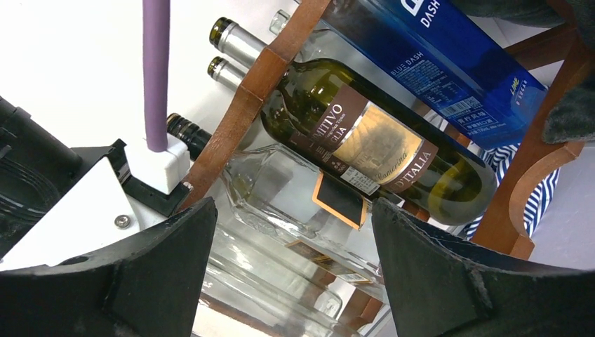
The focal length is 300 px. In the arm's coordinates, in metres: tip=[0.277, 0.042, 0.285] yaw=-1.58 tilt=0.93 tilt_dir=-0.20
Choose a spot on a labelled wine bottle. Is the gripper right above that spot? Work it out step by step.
Labelled wine bottle: at (350, 117)
Where the gripper would land: (260, 191)
Error right in the picture ≈ 0.072 m
Error up in the picture ≈ 0.063 m
Picture right, in the arm's axes = (cos(yaw), sin(yaw)) = (cos(-1.58), sin(-1.58)) = (-0.009, -1.000)
Picture up, in the arm's axes = (-sin(yaw), cos(yaw)) = (1.000, -0.009)
Move = error right * picture right + error up * picture up = 0.072 * (-0.009, -1.000) + 0.063 * (1.000, -0.009) = (0.062, -0.073) m
New position = tip + move = (0.277, 0.042) + (0.062, -0.073) = (0.339, -0.031) m
Distance to move = sqrt(0.062^2 + (-0.073)^2) = 0.096 m
Lined up (within 0.02 m)? 0.096 >= 0.02, so no
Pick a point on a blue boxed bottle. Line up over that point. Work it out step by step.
Blue boxed bottle: at (418, 38)
Where the gripper would land: (260, 191)
Error right in the picture ≈ 0.128 m
Error up in the picture ≈ 0.130 m
Picture right, in the arm's axes = (cos(yaw), sin(yaw)) = (cos(-1.58), sin(-1.58)) = (-0.009, -1.000)
Picture up, in the arm's axes = (-sin(yaw), cos(yaw)) = (1.000, -0.009)
Move = error right * picture right + error up * picture up = 0.128 * (-0.009, -1.000) + 0.130 * (1.000, -0.009) = (0.129, -0.129) m
New position = tip + move = (0.277, 0.042) + (0.129, -0.129) = (0.406, -0.087) m
Distance to move = sqrt(0.129^2 + (-0.129)^2) = 0.182 m
Lined up already (within 0.02 m)? 0.182 >= 0.02, so no
